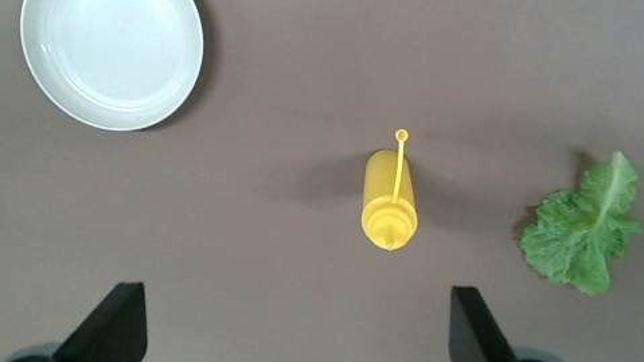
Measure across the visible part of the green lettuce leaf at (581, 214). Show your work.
Real span ≈ 10.0 cm
Opposite edges: (549, 195), (628, 241)
Span in the image = sqrt((628 - 549)^2 + (241 - 195)^2) = 91 px
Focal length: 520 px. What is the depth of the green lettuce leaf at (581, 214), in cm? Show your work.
Depth = focal length * real span / span in the image = 520 * 10.0 / 91 = 57.1 cm
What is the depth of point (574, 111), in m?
0.55
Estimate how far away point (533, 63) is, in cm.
54.5
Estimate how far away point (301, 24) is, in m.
0.55
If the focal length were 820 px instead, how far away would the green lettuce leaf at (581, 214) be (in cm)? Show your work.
Depth = focal length * real span / span in the image = 820 * 10.0 / 91 = 90.1 cm
